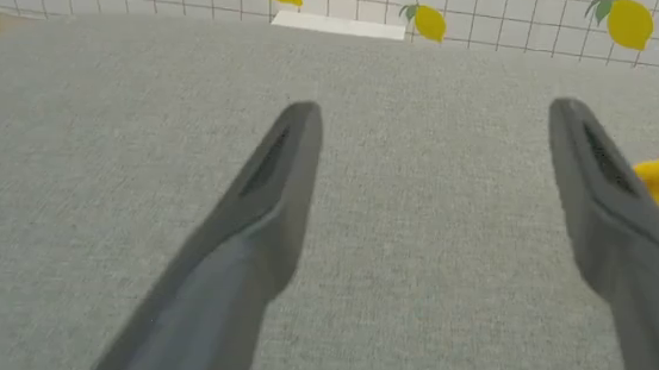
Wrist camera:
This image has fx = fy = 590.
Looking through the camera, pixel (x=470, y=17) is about 916 mm away.
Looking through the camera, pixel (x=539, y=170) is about 316 mm away.
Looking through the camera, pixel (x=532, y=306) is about 251 mm away.
